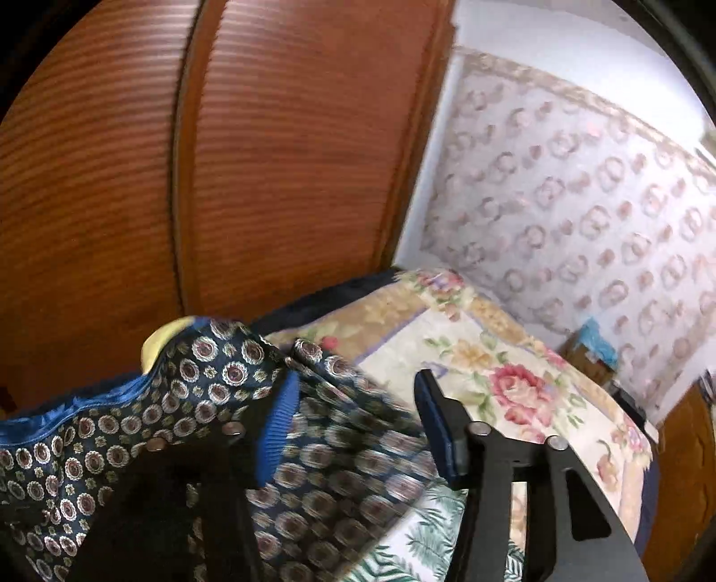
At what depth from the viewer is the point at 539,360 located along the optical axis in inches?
28.34

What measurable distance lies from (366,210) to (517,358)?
749 millimetres

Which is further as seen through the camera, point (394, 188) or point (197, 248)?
point (394, 188)

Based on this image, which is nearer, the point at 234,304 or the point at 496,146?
the point at 234,304

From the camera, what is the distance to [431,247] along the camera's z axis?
5.853 ft

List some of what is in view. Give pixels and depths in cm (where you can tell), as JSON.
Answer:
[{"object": "cloth", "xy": [322, 456]}, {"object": "floral quilt", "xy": [493, 367], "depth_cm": 65.2}]

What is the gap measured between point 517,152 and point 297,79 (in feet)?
4.051

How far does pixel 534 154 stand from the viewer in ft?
3.638

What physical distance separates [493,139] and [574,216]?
614 millimetres

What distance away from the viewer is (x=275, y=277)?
90.7 centimetres

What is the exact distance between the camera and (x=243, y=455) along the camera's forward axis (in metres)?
0.065

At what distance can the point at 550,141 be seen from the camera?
3.316 ft

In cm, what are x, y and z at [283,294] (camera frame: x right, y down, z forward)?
(-25.9, -4.9, 98.6)

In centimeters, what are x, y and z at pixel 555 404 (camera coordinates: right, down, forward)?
(53.1, 25.6, 58.8)

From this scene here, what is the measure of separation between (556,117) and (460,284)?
1.122m

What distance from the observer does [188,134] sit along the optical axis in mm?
438

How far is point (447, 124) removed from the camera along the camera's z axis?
1.396m

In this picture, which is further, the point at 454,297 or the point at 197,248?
the point at 454,297
